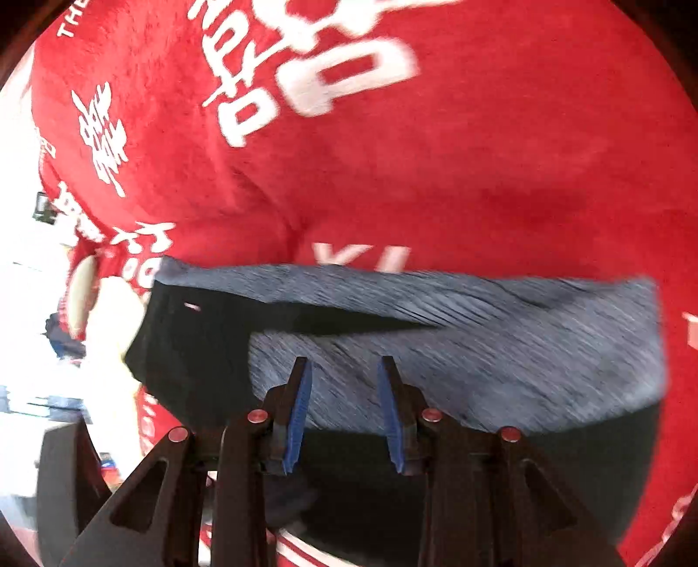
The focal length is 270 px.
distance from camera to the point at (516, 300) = 12.5 centimetres
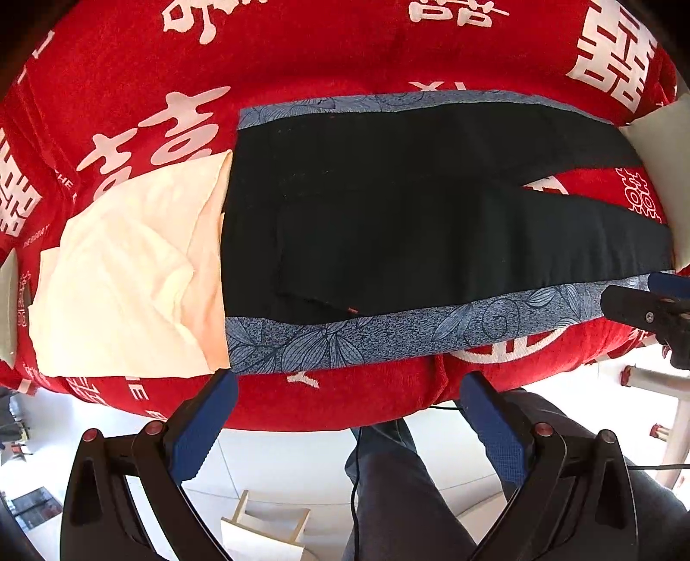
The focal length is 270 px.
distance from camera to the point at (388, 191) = 24.8 centimetres
